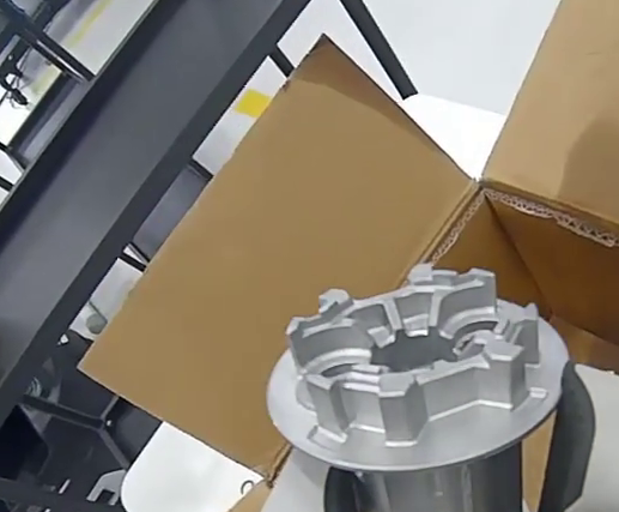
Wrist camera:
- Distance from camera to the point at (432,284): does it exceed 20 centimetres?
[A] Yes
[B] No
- B
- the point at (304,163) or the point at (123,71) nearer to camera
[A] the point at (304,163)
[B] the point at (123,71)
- A
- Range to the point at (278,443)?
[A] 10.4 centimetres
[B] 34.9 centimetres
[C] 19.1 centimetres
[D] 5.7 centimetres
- B
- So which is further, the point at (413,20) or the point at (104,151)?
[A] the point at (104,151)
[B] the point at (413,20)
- B
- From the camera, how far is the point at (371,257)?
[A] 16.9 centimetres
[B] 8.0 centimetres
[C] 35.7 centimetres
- C
